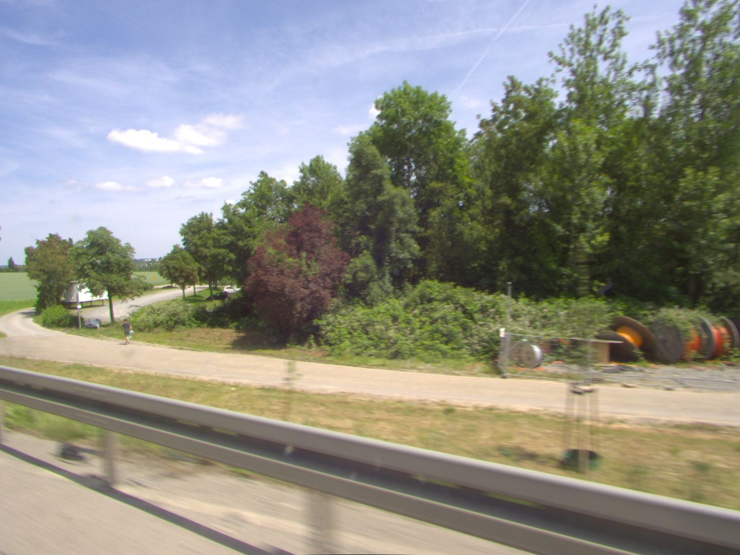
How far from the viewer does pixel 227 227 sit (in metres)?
38.7

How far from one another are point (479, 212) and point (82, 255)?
36.6 meters

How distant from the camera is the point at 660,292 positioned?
27786 mm

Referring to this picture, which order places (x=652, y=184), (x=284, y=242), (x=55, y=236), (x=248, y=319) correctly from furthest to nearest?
(x=55, y=236), (x=248, y=319), (x=652, y=184), (x=284, y=242)

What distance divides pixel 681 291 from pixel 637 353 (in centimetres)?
800

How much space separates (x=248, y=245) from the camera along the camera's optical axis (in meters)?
37.5

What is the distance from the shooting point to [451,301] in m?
29.1

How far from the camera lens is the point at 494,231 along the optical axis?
3780 cm

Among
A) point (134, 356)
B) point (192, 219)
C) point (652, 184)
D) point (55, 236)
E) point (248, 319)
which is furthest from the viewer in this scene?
point (55, 236)

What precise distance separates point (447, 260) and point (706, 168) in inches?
647

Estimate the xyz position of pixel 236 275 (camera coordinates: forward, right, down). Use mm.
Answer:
(38496, -11443, -126)

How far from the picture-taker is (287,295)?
27.5 m

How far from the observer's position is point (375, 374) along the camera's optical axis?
21755 millimetres

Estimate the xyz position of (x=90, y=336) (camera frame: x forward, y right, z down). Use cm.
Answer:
(3502, -2202, 451)

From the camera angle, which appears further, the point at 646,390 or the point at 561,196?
the point at 561,196

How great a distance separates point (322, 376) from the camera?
21.3 m

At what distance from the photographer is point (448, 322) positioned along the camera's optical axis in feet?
90.7

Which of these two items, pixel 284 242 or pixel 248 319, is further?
pixel 248 319

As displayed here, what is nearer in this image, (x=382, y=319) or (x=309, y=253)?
(x=382, y=319)

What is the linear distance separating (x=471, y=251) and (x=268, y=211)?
2688 cm

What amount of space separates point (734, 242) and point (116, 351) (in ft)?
125

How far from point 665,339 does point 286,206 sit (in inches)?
1456

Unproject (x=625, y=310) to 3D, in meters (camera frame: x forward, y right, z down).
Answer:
(27.22, 15.07, 1.89)
